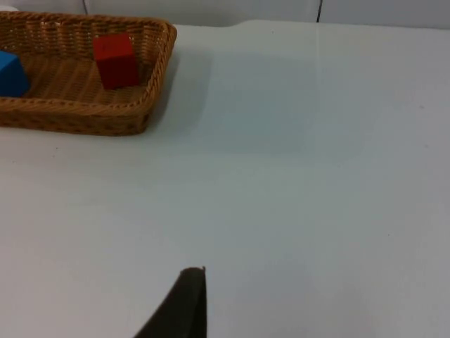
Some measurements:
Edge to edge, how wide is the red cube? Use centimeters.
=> I'd put it at 5.1 centimetres.
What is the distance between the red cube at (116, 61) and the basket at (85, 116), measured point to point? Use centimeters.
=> 10.3 centimetres or so.
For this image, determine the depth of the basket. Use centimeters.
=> 49.1 centimetres, roughly.
